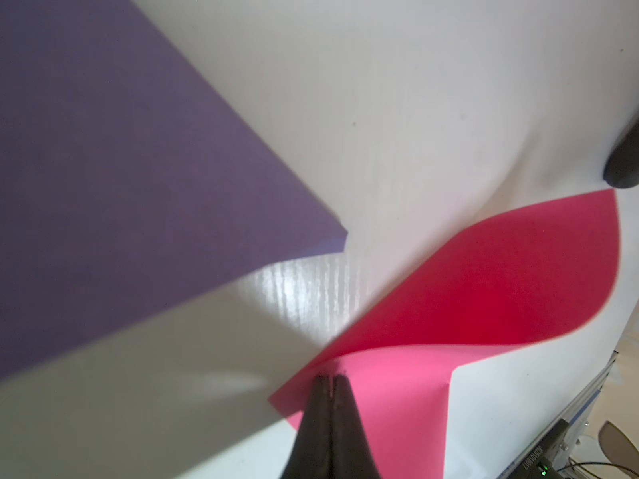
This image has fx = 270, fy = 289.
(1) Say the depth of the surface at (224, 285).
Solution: Approximately 7.0 centimeters.
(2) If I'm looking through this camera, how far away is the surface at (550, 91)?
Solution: Its depth is about 10.4 centimeters.
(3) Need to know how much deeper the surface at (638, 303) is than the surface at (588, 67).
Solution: 31.4 centimeters farther.
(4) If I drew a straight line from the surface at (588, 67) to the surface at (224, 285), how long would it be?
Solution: It comes to 17.1 centimeters.
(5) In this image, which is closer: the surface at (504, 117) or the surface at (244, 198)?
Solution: The surface at (244, 198) is closer.
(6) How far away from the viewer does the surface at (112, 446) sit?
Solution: Roughly 7.0 centimeters from the viewpoint.
